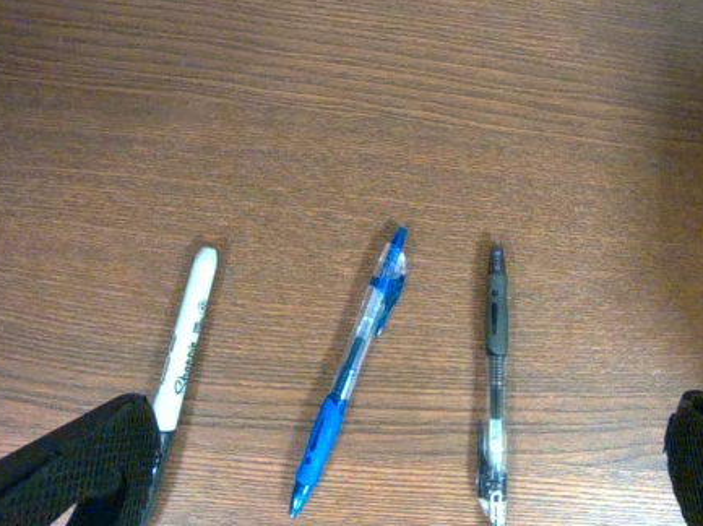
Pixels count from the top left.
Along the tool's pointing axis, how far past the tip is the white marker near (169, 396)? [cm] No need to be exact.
11 cm
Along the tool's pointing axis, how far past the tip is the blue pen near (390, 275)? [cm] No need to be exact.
16 cm
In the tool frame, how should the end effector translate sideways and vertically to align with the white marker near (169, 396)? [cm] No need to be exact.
left 12 cm and down 10 cm
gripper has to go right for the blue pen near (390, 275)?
no
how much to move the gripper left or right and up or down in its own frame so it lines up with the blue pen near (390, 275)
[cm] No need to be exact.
left 2 cm and down 6 cm
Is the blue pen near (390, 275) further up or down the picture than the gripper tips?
up
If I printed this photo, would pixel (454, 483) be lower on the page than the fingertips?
yes
